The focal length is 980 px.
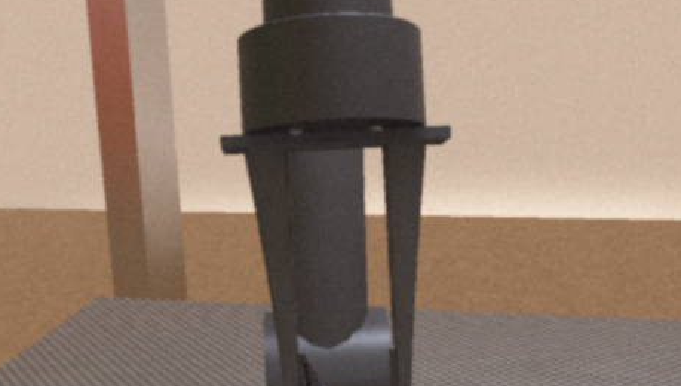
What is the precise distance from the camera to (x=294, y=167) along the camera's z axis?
2.218ft

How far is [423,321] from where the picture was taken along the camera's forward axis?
4.515 feet

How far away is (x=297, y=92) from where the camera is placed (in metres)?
0.40

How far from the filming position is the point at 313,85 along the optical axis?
39.5 cm

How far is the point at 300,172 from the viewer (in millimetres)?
674

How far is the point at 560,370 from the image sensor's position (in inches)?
46.93

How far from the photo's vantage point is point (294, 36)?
1.308 ft

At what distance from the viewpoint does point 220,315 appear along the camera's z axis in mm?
1429
